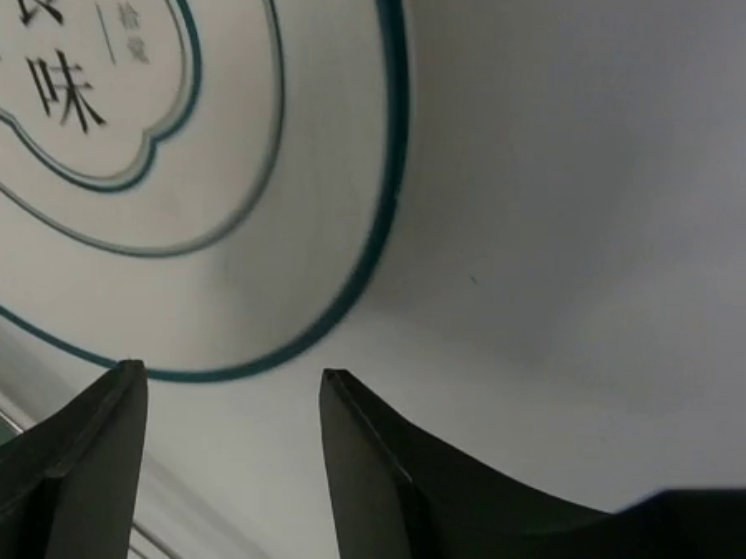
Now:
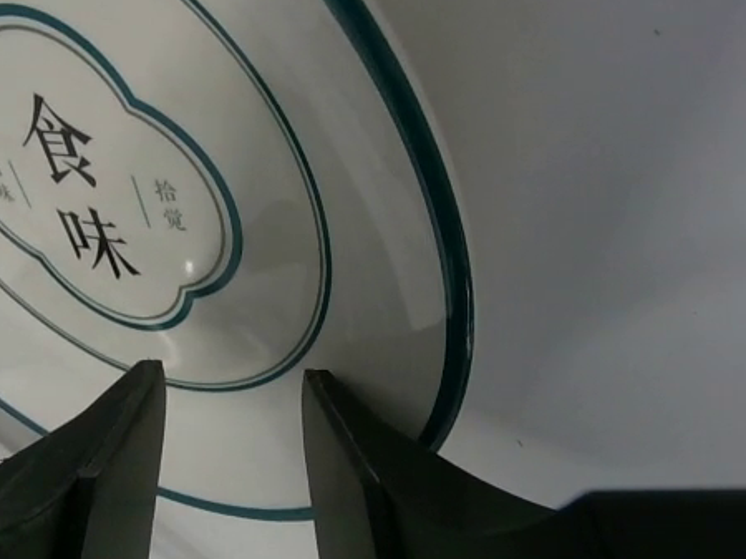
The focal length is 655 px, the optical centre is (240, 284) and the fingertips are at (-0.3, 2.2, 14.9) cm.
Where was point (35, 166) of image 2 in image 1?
[5, 9]
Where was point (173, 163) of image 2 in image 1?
out of view
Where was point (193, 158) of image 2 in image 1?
out of view
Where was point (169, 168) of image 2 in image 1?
out of view
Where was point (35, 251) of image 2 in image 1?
[5, 113]
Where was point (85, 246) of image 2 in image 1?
[53, 98]
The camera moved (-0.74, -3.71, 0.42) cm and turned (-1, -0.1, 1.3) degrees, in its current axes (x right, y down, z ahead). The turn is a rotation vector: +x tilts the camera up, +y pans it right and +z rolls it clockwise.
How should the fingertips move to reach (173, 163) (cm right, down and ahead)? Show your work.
Match in image 1: out of view, so can't triangulate
Depth ≈ 13.4 cm
Right of the camera = (x − centre x) × depth ÷ focal length = (173 − 240) × 13.4 ÷ 655 = -1.4 cm
Down from the camera = (y − centre y) × depth ÷ focal length = (163 − 284) × 13.4 ÷ 655 = -2.5 cm
From the fingertips = (right, down, depth) − fingertips = (-1.4, -2.5, 13.4) − (-0.3, 2.2, 14.9) = (-1.1, -4.7, -1.5) cm
Between the fingers? no
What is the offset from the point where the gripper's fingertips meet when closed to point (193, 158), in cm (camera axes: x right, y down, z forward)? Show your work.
Match in image 1: out of view, so can't triangulate
Depth ≈ 13.0 cm
Right of the camera = (x − centre x) × depth ÷ focal length = (193 − 240) × 13.0 ÷ 655 = -0.9 cm
Down from the camera = (y − centre y) × depth ÷ focal length = (158 − 284) × 13.0 ÷ 655 = -2.5 cm
From the fingertips = (right, down, depth) − fingertips = (-0.9, -2.5, 13.0) − (-0.3, 2.2, 14.9) = (-0.6, -4.7, -1.9) cm
Between the fingers? no
